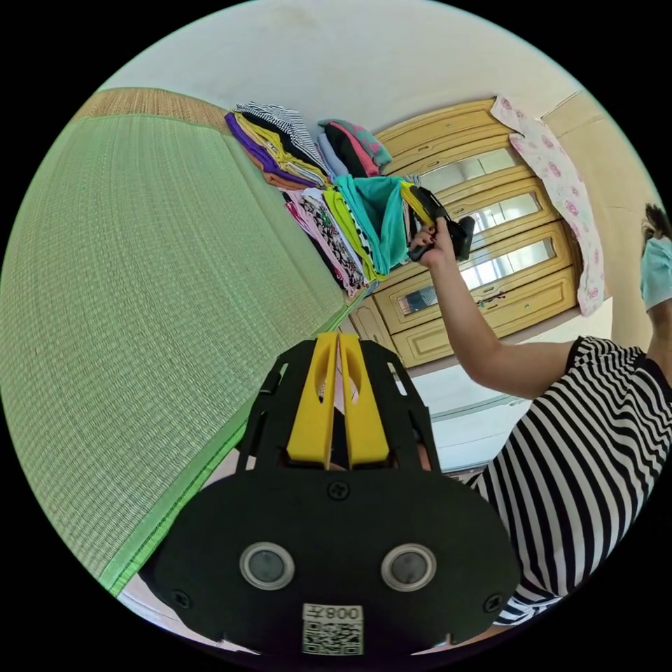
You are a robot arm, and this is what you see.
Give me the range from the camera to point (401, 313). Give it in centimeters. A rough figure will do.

208 cm

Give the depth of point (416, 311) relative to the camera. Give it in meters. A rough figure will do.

2.03 m

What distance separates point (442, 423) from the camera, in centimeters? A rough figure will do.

253 cm

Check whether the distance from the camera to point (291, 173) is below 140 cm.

Yes

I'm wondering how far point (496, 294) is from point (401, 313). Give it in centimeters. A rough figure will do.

108 cm

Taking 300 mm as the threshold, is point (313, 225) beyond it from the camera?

Yes

